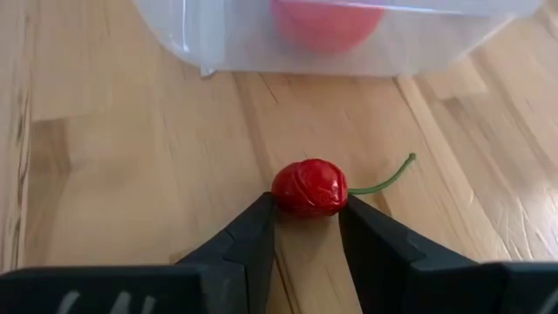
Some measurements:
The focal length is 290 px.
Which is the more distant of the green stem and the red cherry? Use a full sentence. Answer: Of the green stem and the red cherry, the one with the larger depth is the green stem.
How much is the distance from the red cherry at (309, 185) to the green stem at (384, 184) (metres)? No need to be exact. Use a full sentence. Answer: The straight-line distance between the red cherry and the green stem is 0.05 metres.
